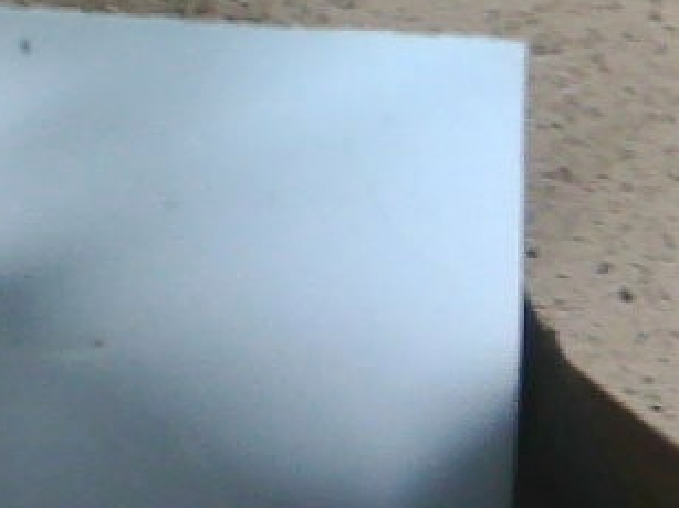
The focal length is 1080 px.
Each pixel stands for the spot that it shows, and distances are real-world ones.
the point at 591,193 to the point at 71,193 straight line - 171 mm
the point at 447,281 to the point at 38,14 straight line - 44 mm
the point at 450,361 to the point at 657,387 straight line - 161 mm
